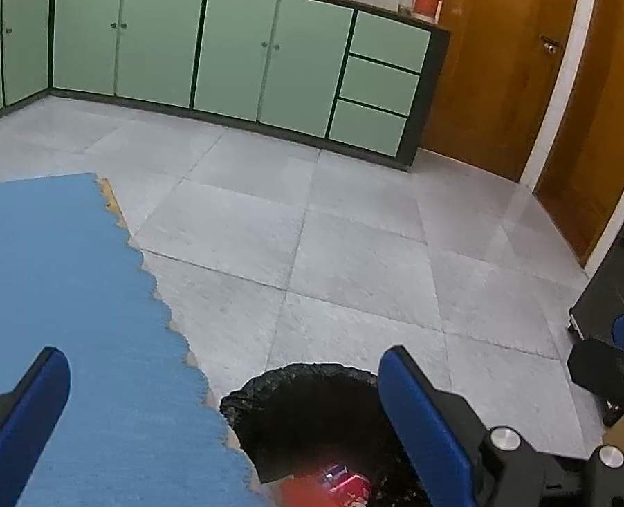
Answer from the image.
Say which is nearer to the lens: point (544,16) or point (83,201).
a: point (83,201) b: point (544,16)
a
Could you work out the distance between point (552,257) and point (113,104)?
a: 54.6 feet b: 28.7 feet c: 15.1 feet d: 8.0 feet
d
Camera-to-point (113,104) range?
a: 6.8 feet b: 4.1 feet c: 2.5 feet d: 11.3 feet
a
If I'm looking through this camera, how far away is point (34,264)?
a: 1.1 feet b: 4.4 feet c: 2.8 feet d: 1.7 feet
a
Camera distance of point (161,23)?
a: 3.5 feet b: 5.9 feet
b
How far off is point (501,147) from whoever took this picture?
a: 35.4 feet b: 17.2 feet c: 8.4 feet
c
